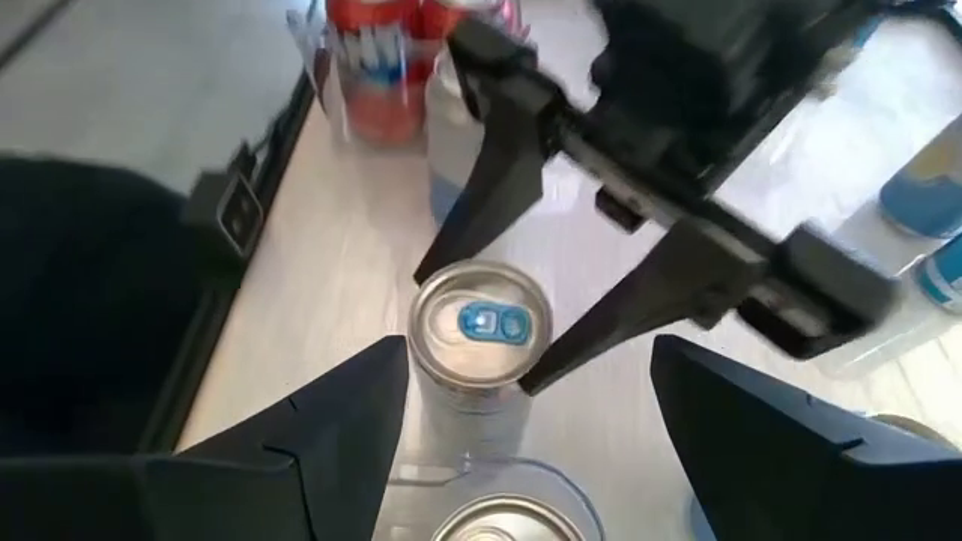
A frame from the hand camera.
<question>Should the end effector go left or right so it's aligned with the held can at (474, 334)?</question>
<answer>Should be left.</answer>
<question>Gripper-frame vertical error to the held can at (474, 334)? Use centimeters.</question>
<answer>Go 2.1 centimeters down.</answer>
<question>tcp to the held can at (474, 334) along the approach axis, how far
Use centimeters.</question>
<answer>The held can at (474, 334) is 5.0 centimeters ahead.</answer>
